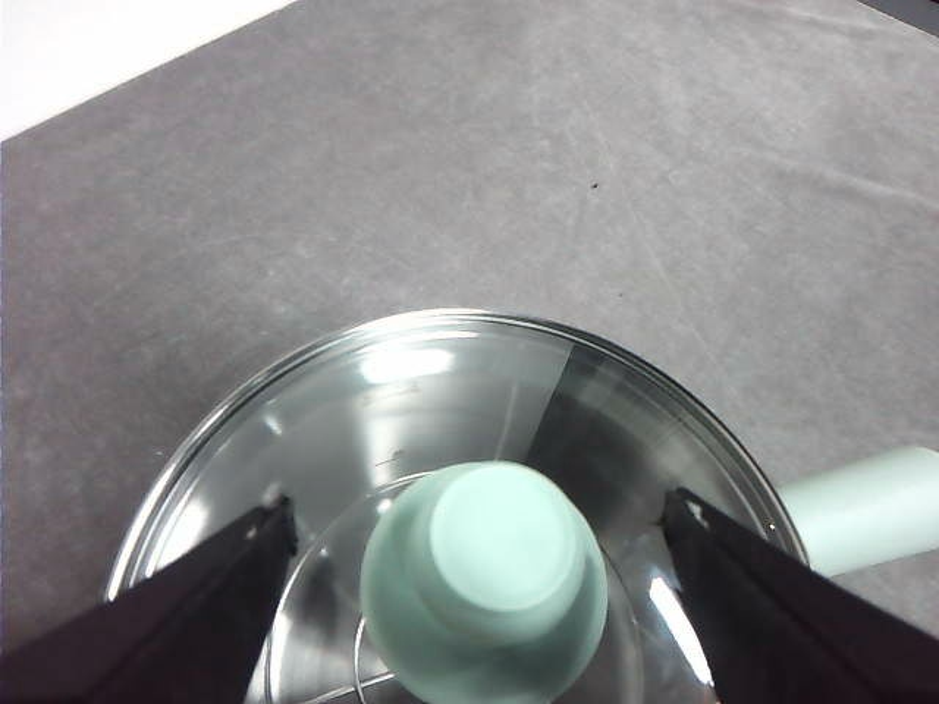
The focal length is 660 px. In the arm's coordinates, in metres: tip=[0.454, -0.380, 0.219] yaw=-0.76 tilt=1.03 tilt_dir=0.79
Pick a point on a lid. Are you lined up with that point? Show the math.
Lid: at (402, 396)
Going straight down, the gripper lands at: (485, 512)
Error right in the image ≈ -0.021 m
Error up in the image ≈ 0.054 m
Image right, in the arm's axes = (cos(yaw), sin(yaw)) = (cos(-0.76), sin(-0.76)) = (0.725, -0.689)
Image up, in the arm's axes = (-sin(yaw), cos(yaw)) = (0.689, 0.725)
Move = error right · image right + error up · image up = -0.021 · (0.725, -0.689) + 0.054 · (0.689, 0.725) = (0.022, 0.054) m
Target = tip + move = (0.454, -0.380) + (0.022, 0.054) = (0.476, -0.326) m
Length of the move = √(0.022² + 0.054²) = 0.058 m
Lined up (within 0.02 m)? 0.058 ≥ 0.02, so no
